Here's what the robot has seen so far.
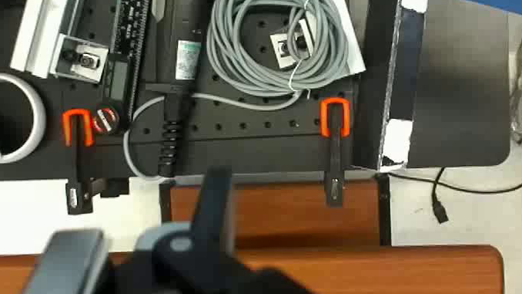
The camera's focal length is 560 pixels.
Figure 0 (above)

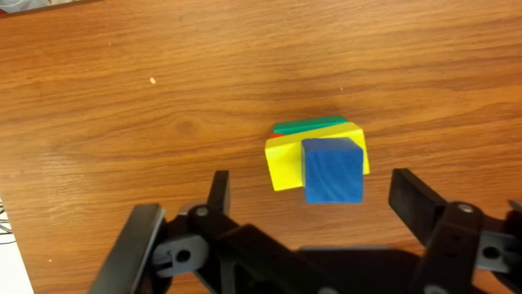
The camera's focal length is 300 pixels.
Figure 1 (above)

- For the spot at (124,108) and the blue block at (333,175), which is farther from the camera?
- The spot at (124,108).
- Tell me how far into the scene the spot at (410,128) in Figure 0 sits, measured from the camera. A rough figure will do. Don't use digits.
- Fifty-six centimetres.
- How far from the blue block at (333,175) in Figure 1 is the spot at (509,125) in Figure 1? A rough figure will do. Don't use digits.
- Twenty centimetres.
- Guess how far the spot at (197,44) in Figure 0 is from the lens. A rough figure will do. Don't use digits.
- Fifty-five centimetres.
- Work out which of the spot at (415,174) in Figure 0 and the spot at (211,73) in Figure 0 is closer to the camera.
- The spot at (211,73) in Figure 0.
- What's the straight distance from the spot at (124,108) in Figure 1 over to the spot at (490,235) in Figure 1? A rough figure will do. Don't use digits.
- Twenty-eight centimetres.
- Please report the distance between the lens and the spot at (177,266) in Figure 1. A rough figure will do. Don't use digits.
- Eleven centimetres.
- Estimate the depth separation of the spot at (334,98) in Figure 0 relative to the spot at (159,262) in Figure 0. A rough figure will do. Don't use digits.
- Forty-four centimetres.
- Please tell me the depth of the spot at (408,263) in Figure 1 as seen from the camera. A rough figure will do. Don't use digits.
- Nine centimetres.
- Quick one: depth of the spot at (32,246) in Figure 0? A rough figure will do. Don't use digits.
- One hundred forty-nine centimetres.
